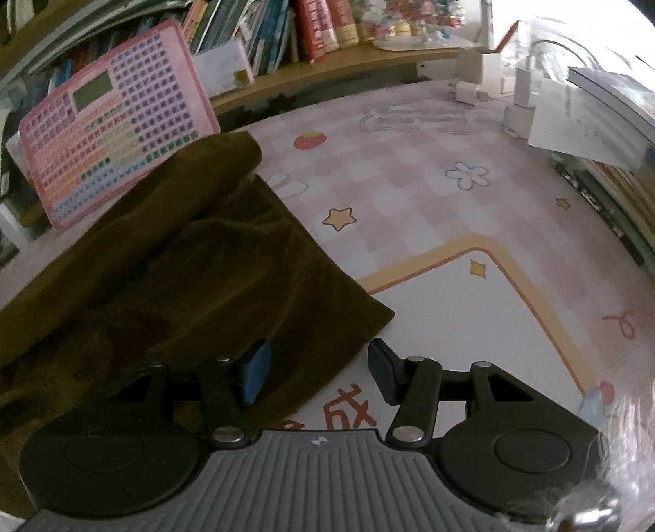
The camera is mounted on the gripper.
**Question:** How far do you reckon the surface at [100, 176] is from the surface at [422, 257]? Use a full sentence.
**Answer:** The estimated distance from the surface at [422, 257] to the surface at [100, 176] is 43.1 cm.

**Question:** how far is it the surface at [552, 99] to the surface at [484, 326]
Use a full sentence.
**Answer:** distance from the surface at [552, 99] to the surface at [484, 326] is roughly 25.3 cm

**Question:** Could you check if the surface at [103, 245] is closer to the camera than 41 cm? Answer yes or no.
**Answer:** yes

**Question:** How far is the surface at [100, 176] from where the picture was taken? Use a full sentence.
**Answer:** The camera sees the surface at [100, 176] at a depth of 34.6 cm.

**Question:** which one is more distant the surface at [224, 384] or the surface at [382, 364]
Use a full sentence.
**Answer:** Of the surface at [224, 384] and the surface at [382, 364], the more distant from the viewpoint is the surface at [382, 364].

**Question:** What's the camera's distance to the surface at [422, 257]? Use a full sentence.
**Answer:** The surface at [422, 257] sits 19.8 cm from the camera.

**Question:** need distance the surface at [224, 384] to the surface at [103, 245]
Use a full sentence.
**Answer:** From the surface at [224, 384] to the surface at [103, 245] it is 20.2 cm.

